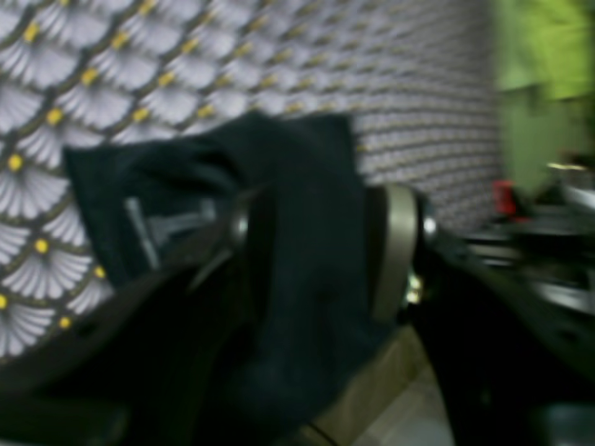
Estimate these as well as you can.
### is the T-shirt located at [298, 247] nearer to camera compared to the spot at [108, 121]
Nope

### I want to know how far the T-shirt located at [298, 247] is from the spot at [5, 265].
15.6 centimetres

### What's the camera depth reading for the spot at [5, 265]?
16.0 centimetres

